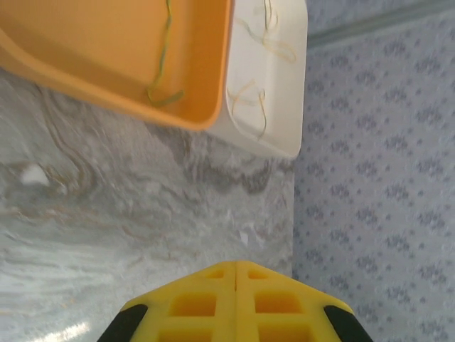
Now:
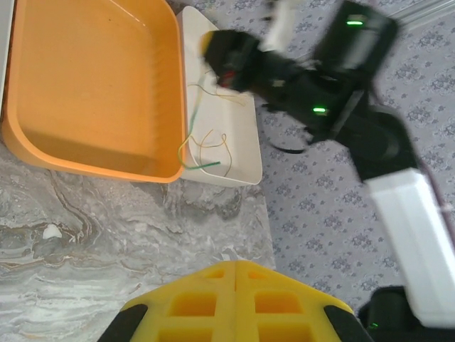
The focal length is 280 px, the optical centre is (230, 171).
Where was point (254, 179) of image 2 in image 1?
[291, 150]
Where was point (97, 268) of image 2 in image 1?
[92, 231]
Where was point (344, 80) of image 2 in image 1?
moved
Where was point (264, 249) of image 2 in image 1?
[284, 231]
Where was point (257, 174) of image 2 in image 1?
[294, 144]
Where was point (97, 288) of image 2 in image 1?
[88, 256]
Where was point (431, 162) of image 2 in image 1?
out of view
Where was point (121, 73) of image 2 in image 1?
out of view
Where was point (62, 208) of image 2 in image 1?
[52, 146]
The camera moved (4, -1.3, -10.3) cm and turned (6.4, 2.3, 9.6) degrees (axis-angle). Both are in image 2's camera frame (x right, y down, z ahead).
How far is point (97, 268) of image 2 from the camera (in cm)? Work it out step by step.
Match in image 1: (92, 231)
Lens distortion: small
Corrected for the turn = (92, 231) rotated by (-6.4, -2.3, -9.6) degrees = (88, 291)
Disparity in y = 291 - 268 = 23 px
Pixels from centre = 291 - 171 = 120 px
Depth = (focal length * move down - pixels from centre * move ahead) / disparity = (280 * (-1.3) - 120 * (-10.3)) / 23 = (-364 - (-1236)) / 23 = 872 / 23 = 37.9 cm
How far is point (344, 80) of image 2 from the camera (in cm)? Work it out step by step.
Match in image 1: it moved, so can't triangulate
Depth: about 27.2 cm
